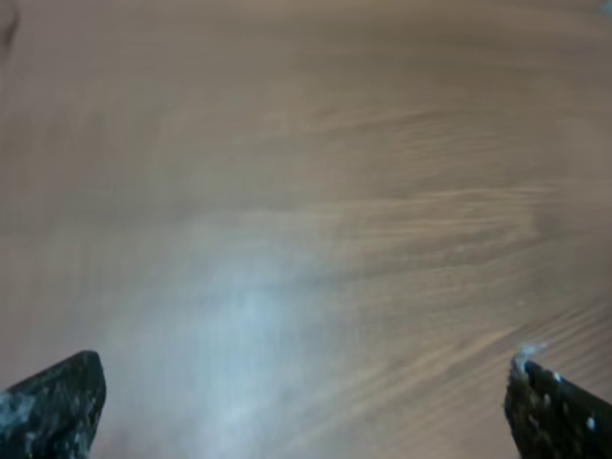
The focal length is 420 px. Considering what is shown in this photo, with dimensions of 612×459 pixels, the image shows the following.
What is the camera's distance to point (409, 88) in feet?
1.81

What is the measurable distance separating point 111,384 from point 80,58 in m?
0.32

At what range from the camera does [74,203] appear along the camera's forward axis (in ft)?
1.15

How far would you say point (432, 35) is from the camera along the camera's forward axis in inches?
24.54

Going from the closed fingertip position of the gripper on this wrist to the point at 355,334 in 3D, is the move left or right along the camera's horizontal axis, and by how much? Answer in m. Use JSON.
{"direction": "right", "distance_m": 0.044}

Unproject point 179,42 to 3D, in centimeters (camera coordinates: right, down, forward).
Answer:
(-14.3, -21.1, 46.8)

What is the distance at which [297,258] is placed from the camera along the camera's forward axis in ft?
1.27

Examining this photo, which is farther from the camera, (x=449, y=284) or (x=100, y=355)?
(x=449, y=284)

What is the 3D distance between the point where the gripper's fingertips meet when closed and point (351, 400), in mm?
271

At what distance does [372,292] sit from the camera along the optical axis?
394 mm

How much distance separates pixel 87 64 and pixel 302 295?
317 millimetres

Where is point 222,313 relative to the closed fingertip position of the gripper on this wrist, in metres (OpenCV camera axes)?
(-0.069, 0.035, 0.249)

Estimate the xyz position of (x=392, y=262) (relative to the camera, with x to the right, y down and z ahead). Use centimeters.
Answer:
(8.6, 3.3, 41.6)

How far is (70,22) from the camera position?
43.7cm

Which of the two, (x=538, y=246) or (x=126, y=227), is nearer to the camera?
(x=126, y=227)

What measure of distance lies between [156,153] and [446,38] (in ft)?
1.59

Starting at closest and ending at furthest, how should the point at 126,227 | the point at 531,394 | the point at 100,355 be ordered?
1. the point at 531,394
2. the point at 100,355
3. the point at 126,227

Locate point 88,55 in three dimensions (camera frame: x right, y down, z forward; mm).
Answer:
(-223, -178, 424)

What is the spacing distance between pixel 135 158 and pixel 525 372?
374mm

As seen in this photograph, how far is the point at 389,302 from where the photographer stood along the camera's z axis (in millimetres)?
394

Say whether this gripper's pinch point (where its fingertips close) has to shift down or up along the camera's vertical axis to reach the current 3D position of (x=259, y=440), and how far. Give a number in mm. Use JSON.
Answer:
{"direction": "down", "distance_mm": 124}

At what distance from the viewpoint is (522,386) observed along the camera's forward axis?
8.9 cm

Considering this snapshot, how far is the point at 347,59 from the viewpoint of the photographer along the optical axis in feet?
1.77

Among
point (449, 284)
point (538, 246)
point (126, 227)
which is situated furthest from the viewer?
point (538, 246)

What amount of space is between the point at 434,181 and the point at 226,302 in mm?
282

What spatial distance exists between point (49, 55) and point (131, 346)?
304 millimetres

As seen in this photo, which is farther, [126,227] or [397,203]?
[397,203]
